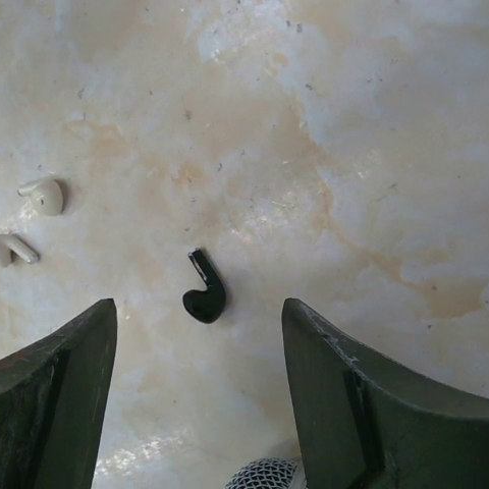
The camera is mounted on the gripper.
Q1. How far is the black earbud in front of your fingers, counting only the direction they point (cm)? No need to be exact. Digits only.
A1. 2

